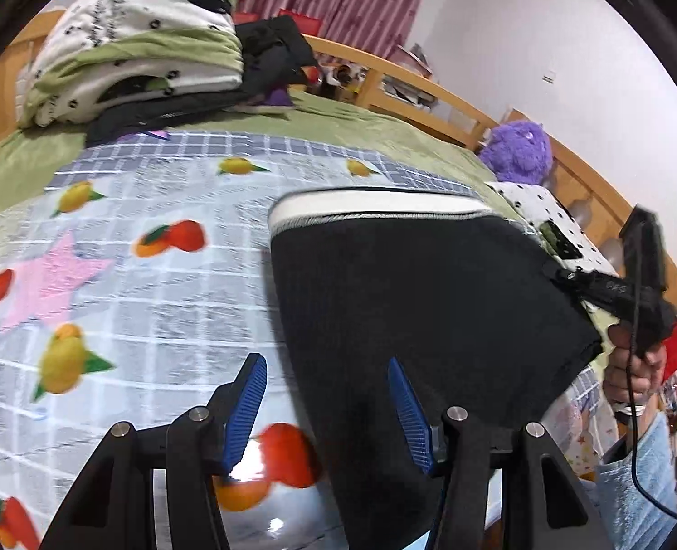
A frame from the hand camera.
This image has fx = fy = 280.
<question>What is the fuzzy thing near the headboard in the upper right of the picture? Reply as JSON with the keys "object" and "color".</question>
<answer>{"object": "fluffy plush item", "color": "purple"}</answer>
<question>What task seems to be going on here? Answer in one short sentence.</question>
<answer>A dark piece of clothing is being handled on a bed with grippers, perhaps to fold it or lay it out.</answer>
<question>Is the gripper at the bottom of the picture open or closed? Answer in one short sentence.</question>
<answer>The gripper is open, with a gap between its two blue-padded fingers.</answer>
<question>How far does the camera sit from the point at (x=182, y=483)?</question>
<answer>about 4.4 centimetres</answer>
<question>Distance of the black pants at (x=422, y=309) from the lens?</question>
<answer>about 20.6 centimetres</answer>
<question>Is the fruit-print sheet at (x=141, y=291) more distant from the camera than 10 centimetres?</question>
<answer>yes</answer>
